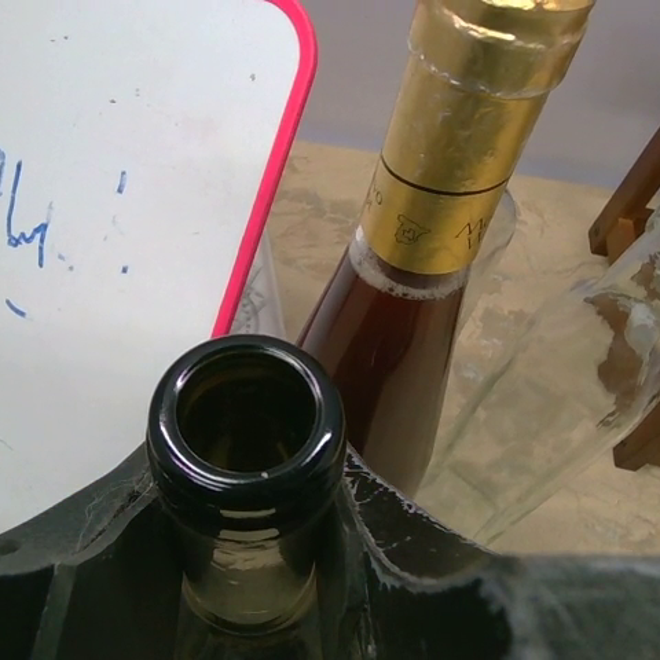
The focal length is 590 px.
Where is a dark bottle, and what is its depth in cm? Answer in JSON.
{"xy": [244, 439], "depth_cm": 11.6}
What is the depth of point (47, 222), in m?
0.258
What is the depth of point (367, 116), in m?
0.551
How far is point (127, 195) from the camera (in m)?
0.243
